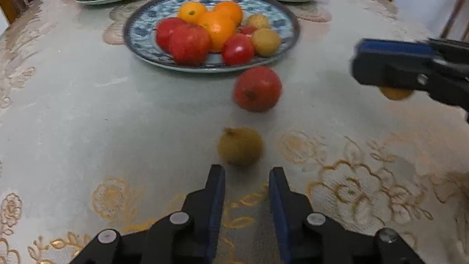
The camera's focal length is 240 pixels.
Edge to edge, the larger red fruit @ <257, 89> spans 3cm.
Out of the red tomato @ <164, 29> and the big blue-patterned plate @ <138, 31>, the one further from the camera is the big blue-patterned plate.
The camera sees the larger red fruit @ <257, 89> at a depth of 15cm.
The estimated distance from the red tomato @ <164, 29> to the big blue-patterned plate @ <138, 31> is 6cm.
